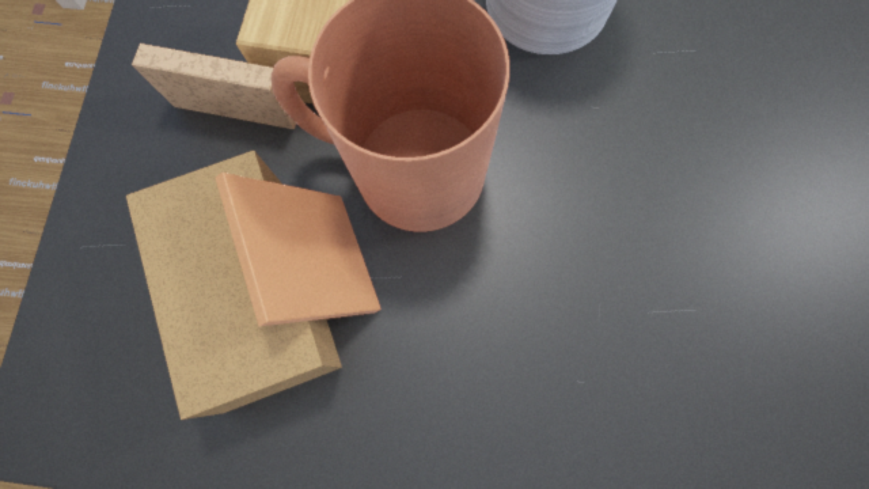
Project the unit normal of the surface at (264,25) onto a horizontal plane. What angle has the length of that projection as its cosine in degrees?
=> 90
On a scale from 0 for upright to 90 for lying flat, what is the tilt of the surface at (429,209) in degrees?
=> 1
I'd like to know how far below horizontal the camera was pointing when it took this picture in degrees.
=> 76
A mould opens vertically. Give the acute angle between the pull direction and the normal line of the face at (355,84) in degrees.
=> 89
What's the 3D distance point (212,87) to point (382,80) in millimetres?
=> 89
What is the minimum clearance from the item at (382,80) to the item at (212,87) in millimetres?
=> 13
